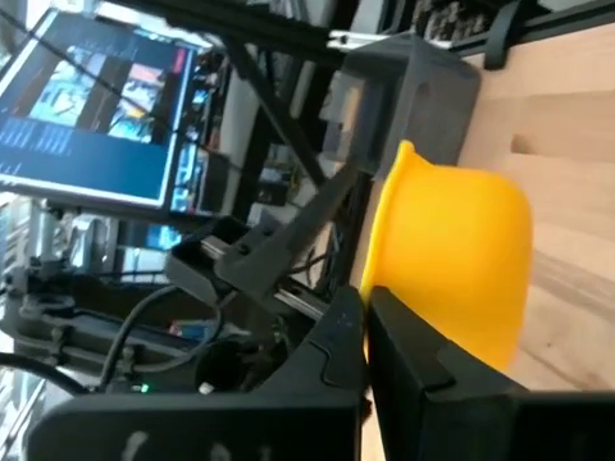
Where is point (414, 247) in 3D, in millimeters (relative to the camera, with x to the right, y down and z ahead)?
(28, 5, 107)

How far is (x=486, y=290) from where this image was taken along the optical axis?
10.5cm

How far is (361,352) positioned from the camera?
69 millimetres

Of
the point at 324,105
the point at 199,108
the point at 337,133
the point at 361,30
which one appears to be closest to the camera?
the point at 337,133

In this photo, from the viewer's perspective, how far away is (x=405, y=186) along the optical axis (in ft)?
0.38

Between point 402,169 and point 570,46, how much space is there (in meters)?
0.27

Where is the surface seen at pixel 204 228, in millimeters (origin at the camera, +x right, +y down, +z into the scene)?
(-56, -1, 229)

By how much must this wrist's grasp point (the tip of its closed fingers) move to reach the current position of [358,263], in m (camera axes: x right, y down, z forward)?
(0.058, 0.027, 0.488)

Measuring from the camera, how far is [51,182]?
855 mm

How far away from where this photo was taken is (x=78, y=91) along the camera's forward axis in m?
1.04

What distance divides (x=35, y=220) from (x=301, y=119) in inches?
195.61

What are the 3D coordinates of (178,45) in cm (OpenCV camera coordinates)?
(-40.2, -58.0, 132.2)

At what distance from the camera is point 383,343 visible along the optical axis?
8.0 cm

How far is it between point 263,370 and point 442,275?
20.6cm

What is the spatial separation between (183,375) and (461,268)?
0.857 ft

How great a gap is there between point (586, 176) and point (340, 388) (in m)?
0.29

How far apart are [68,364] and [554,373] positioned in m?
0.37

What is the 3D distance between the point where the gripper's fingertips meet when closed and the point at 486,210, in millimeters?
42

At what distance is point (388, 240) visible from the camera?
0.11m

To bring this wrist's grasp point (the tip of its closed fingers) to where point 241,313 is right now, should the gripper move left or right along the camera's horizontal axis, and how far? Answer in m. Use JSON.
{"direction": "left", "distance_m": 0.049}

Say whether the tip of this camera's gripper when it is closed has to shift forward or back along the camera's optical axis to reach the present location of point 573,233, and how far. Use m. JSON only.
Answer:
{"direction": "forward", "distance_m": 0.163}

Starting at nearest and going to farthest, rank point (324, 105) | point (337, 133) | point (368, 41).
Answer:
1. point (368, 41)
2. point (337, 133)
3. point (324, 105)

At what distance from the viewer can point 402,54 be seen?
483 millimetres

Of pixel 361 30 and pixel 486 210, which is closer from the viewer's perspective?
pixel 486 210

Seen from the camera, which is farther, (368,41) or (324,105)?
(324,105)

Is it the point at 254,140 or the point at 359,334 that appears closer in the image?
the point at 359,334

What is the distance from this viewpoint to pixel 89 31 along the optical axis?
1.22 metres
